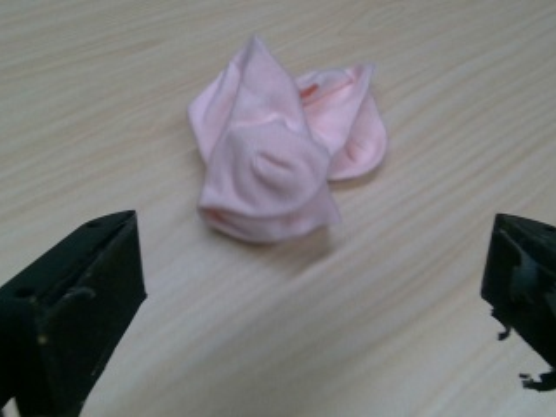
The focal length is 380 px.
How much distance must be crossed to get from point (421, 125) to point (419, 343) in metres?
0.128

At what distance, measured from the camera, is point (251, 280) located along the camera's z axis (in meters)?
0.180

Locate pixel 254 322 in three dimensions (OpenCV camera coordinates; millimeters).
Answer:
(-11, 52, 171)

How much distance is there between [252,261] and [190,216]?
0.041 meters

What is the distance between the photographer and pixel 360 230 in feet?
0.639

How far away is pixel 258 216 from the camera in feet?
0.568

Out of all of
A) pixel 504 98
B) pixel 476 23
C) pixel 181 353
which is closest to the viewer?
pixel 181 353

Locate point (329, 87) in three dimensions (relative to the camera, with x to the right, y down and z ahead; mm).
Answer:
(30, -70, 219)

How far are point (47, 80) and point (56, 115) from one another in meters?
0.030

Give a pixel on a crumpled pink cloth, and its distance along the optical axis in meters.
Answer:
[278,152], 0.168 meters

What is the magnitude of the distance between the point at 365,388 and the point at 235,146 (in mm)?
120

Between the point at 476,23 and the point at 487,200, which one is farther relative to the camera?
the point at 476,23

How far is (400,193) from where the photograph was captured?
0.676 ft

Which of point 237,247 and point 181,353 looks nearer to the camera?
point 181,353

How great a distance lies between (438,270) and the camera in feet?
0.612

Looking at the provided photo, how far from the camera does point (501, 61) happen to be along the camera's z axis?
0.260 metres

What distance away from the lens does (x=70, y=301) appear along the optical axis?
0.065 metres

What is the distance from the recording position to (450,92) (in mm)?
244
